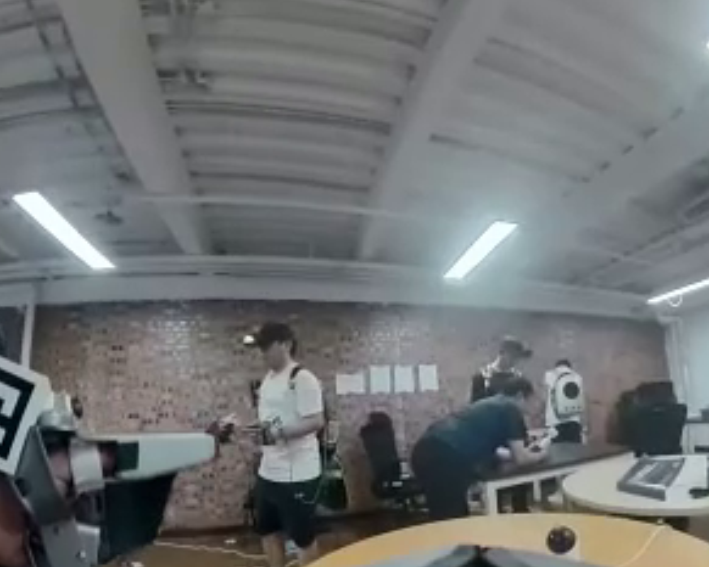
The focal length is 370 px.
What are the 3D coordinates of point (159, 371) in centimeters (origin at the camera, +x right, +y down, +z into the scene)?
(-192.3, 75.9, 353.6)

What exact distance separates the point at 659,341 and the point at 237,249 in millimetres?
6097

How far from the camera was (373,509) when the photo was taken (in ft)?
10.657

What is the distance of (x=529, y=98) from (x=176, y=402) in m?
3.807

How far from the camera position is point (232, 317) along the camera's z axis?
380.2 centimetres

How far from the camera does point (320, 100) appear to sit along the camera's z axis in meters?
2.258

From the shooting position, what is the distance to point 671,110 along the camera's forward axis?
1784mm

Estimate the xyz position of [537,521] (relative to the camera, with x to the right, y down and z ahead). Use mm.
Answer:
(507, 702, 826)

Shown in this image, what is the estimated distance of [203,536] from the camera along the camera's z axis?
2.986 meters

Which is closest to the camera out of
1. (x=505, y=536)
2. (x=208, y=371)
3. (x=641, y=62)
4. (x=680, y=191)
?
(x=505, y=536)

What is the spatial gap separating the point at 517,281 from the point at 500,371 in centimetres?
182.5

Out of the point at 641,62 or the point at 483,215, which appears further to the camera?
the point at 483,215

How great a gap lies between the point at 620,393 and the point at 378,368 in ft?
11.256

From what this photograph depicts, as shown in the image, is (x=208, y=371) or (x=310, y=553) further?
(x=208, y=371)

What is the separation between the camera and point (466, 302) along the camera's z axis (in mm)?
4175

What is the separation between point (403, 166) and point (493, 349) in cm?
255.7

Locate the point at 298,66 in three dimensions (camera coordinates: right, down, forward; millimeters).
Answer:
(-353, -1181, 2028)

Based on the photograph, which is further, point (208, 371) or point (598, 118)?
point (208, 371)

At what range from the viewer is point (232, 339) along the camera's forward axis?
3.724m

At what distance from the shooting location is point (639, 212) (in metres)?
2.898

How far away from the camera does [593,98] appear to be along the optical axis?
6.269 ft

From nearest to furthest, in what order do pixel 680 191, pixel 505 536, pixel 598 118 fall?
pixel 505 536, pixel 598 118, pixel 680 191

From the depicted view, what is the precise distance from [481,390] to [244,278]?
262.7 centimetres
